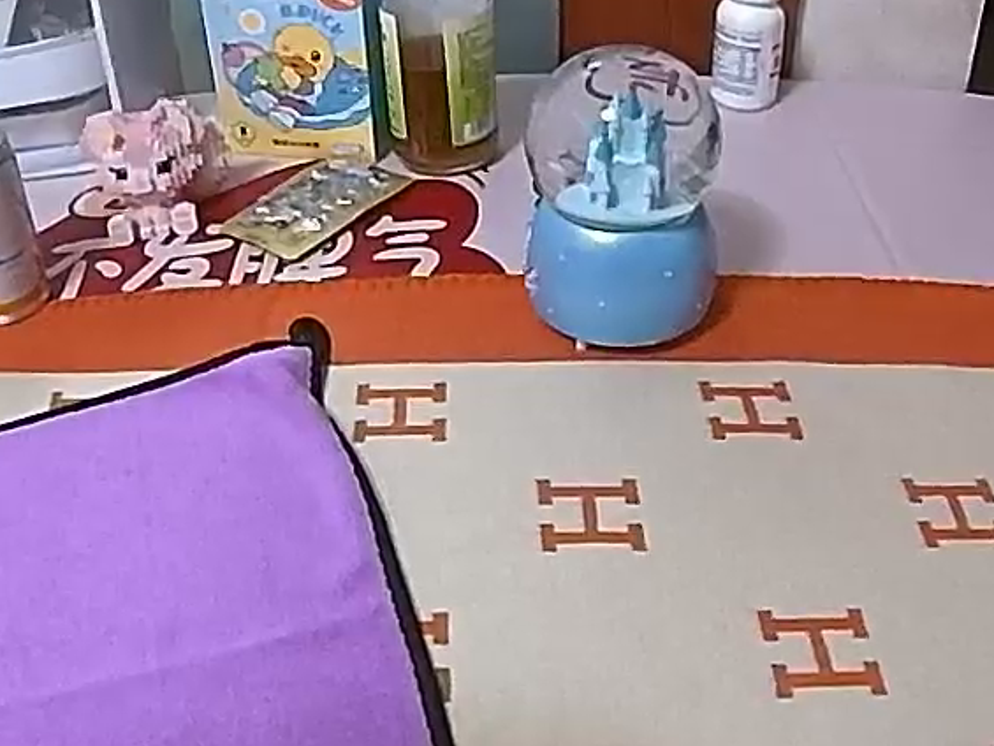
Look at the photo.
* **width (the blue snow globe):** 3.4 in
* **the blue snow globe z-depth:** 19.9 in
